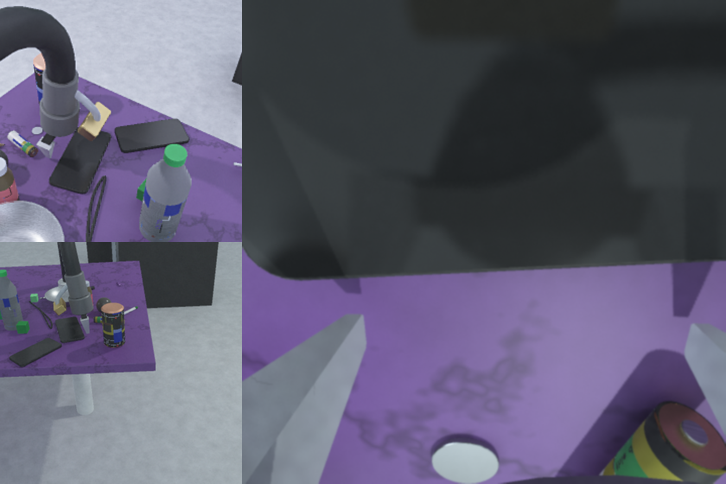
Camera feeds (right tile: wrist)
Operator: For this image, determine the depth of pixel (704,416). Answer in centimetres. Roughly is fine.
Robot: Its depth is about 12 cm.
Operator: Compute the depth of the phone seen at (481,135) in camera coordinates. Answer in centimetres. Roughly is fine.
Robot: Around 8 cm.
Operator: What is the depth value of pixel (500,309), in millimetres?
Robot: Pixel (500,309) sits about 107 mm away.
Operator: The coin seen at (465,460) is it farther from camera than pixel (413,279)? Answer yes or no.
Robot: yes
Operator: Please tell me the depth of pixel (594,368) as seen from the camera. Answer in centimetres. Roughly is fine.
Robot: Somewhere near 12 cm.
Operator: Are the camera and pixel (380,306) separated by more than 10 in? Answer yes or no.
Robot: no
